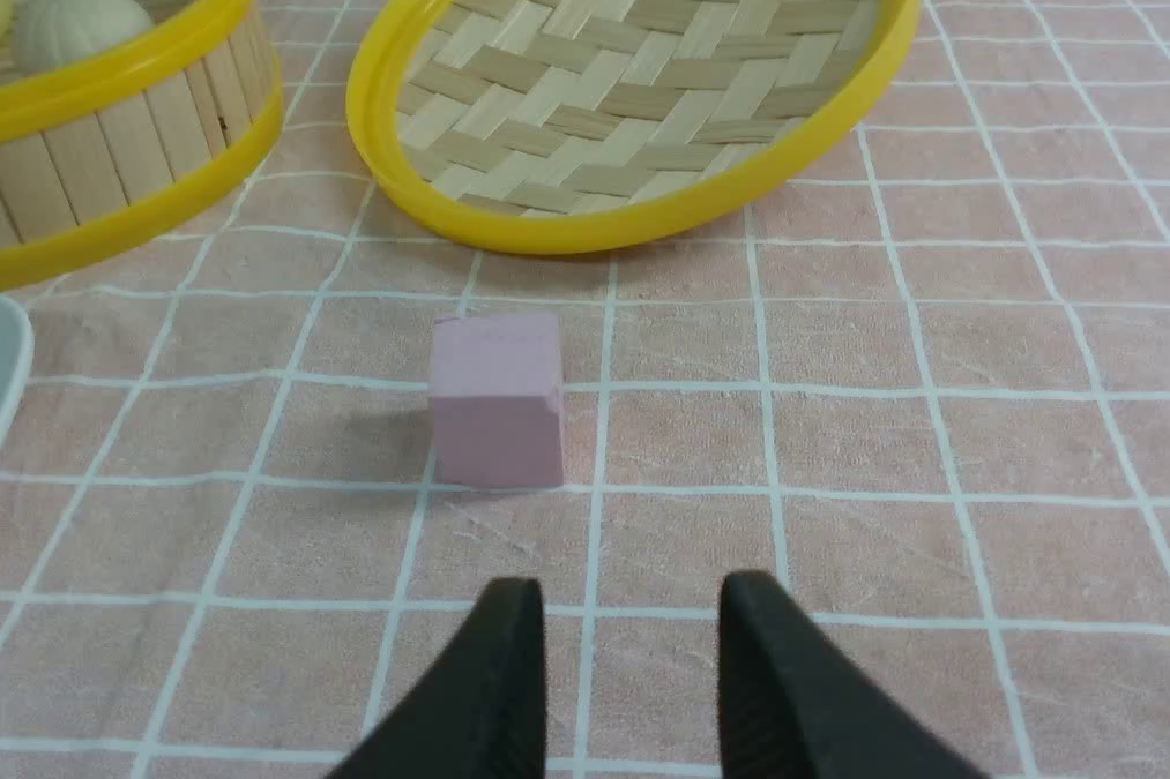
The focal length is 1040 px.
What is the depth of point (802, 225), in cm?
37.8
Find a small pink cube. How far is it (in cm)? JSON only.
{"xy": [494, 361], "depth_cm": 27.4}
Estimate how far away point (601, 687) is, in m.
0.242
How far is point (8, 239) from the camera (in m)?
0.361
